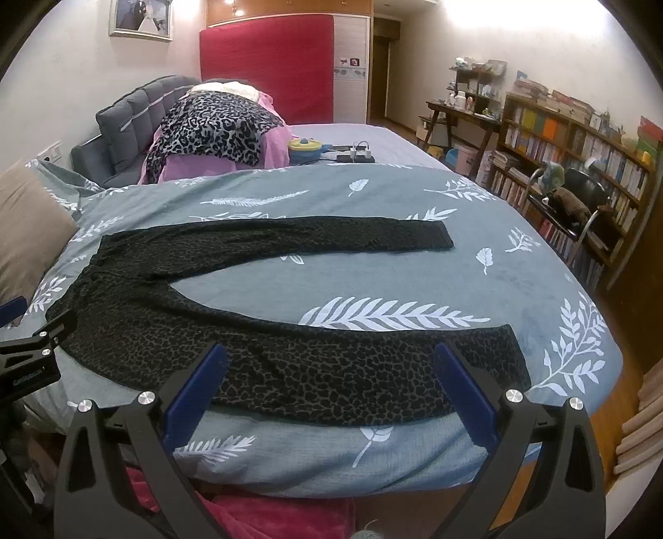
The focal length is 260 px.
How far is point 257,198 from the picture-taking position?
68.1 cm

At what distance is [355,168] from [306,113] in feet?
9.234

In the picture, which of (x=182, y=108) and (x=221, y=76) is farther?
(x=221, y=76)

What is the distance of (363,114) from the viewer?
3.451 m

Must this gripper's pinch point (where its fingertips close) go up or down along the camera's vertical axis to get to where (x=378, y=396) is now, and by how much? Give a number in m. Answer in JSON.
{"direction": "down", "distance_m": 0.114}

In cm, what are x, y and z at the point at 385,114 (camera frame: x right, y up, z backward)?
(136.6, 379.2, -523.2)

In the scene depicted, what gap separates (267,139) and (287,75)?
97.37 inches

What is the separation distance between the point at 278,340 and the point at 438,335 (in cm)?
22.7

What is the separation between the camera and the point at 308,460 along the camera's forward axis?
219mm

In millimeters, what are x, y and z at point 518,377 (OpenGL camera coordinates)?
(268, -149, -263)

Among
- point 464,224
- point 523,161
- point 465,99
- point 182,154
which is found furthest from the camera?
point 465,99

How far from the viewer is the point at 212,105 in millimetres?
1054

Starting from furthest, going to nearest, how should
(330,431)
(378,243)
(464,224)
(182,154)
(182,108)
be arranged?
(182,108) > (182,154) > (464,224) > (378,243) > (330,431)

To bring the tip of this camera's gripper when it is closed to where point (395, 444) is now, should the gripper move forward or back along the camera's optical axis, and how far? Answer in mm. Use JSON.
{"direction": "forward", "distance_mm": 103}

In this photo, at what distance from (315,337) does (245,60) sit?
11.879 ft

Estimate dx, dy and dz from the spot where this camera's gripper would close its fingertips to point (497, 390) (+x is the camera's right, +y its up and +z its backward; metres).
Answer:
(0.060, -0.007, 0.059)

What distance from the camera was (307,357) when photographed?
31.7 cm

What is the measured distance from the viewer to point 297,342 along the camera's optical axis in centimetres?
34.2

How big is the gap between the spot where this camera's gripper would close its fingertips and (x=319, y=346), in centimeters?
21.7

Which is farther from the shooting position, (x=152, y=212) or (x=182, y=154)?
(x=182, y=154)

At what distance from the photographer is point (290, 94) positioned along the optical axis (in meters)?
2.730

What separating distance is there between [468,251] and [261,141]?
967 millimetres

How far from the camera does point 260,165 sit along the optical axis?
107.0cm

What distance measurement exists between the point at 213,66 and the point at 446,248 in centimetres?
370.6

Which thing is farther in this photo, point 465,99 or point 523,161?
point 465,99

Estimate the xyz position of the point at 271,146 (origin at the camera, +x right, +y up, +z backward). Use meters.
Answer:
(-0.264, 0.576, -1.053)

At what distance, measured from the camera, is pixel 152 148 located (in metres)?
1.109
